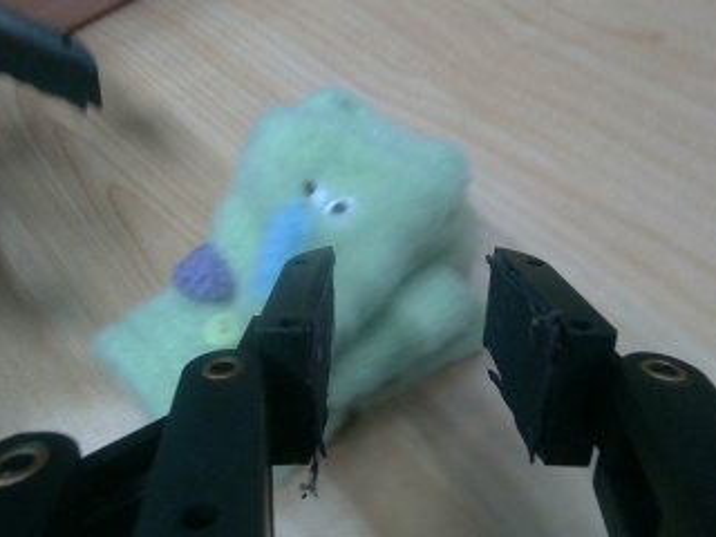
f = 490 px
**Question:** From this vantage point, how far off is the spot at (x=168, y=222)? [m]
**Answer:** 0.19

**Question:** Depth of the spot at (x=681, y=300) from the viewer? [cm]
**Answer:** 16

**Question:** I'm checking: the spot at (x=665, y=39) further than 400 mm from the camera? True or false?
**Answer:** false

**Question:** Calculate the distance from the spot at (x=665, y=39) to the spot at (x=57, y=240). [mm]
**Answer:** 275

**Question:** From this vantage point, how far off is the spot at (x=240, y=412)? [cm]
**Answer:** 6

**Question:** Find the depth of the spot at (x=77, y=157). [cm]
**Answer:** 21

